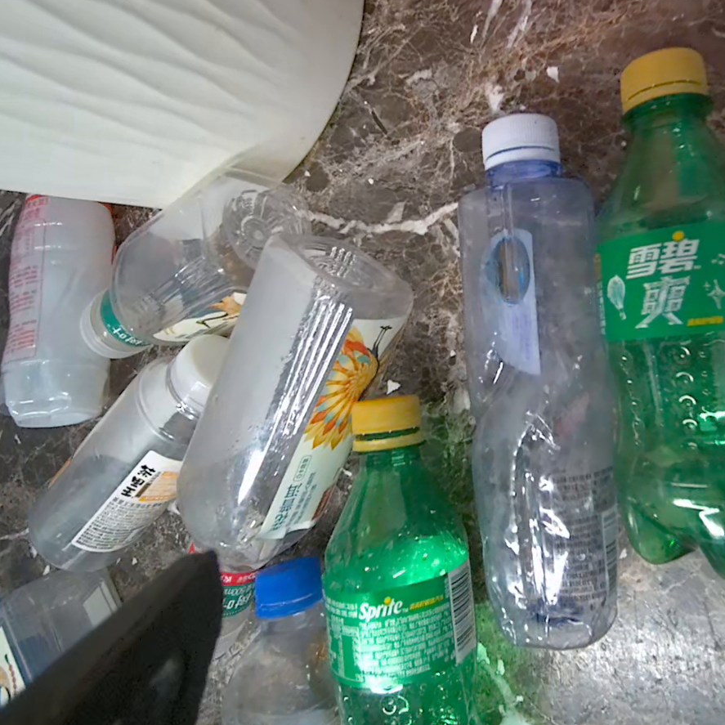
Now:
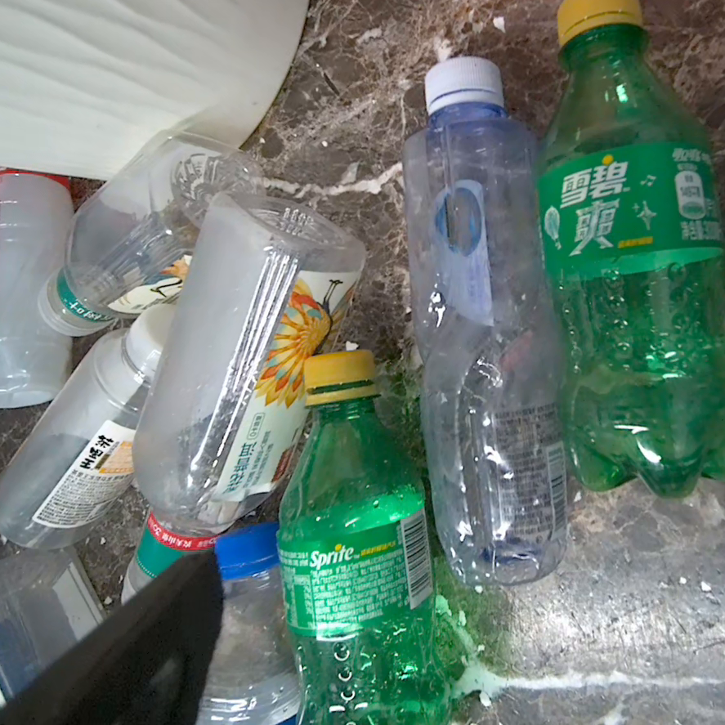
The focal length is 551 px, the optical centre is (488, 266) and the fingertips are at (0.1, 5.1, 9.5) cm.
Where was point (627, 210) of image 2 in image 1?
[698, 288]
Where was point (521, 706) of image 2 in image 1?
out of view
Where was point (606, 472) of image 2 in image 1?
[664, 543]
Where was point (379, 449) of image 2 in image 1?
[426, 498]
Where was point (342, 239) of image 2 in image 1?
[389, 281]
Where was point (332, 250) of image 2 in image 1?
[384, 296]
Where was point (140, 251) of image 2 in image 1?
[186, 281]
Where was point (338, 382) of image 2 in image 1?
[387, 429]
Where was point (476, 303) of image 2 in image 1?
[523, 352]
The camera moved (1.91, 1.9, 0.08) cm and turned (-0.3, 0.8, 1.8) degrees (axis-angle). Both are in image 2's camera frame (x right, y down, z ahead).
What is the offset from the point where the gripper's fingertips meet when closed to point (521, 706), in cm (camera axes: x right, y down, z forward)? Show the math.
Match in image 1: out of view, so can't triangulate
Estimated depth ≈ 23.3 cm
Right of the camera ≈ 1.4 cm
Down from the camera ≈ 17.4 cm
From the fingertips = (right, down, depth) - fingertips = (1.4, 17.4, 23.3) - (0.1, 5.1, 9.5) = (1.3, 12.3, 13.8) cm
Between the fingers? no
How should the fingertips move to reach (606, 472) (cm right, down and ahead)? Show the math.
Match in image 1: (664, 543)
Lens distortion: small
Without the rotation = (664, 543) rotated by (0.3, -0.8, -1.8) degrees = (664, 533)
Parallax in y = 533 - 472 = 61 px
Pixels from centre = 533 - 266 = 267 px
Depth = (focal length × move down - pixels from centre × move ahead) / parallax = (551 × 1.9 - 267 × 0.08) / 61 = (1046.9 - 21.36) / 61 = 1025.54 / 61 = 16.8 cm
Right of the camera ≈ 3.6 cm
Down from the camera ≈ 5.9 cm
From the fingertips = (right, down, depth) - fingertips = (3.6, 5.9, 16.8) - (0.1, 5.1, 9.5) = (3.5, 0.8, 7.3) cm
Between the fingers? no
